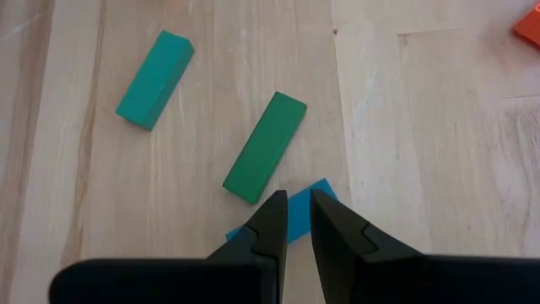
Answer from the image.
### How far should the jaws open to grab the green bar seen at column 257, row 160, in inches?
~0.9 inches.

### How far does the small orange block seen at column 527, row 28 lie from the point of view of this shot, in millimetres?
~188 millimetres.

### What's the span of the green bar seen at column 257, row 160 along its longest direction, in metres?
~0.073 metres.

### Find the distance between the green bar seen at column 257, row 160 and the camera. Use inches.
~7.0 inches.

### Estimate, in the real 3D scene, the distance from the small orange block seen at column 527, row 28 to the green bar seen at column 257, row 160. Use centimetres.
~20.7 centimetres.

